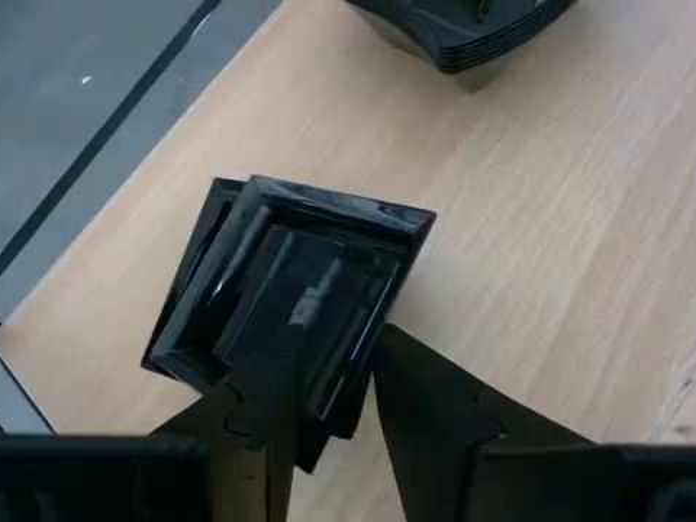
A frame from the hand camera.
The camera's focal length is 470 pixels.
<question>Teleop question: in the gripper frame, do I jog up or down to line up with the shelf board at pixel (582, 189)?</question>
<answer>up</answer>
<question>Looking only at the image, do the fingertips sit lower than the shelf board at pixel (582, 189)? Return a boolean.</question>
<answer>true</answer>
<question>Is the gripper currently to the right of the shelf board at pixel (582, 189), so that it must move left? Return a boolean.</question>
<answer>false</answer>
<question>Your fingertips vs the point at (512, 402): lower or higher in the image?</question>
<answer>higher</answer>
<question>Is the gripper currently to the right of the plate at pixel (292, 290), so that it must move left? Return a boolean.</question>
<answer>true</answer>
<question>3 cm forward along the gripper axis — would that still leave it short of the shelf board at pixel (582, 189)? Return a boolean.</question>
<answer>true</answer>
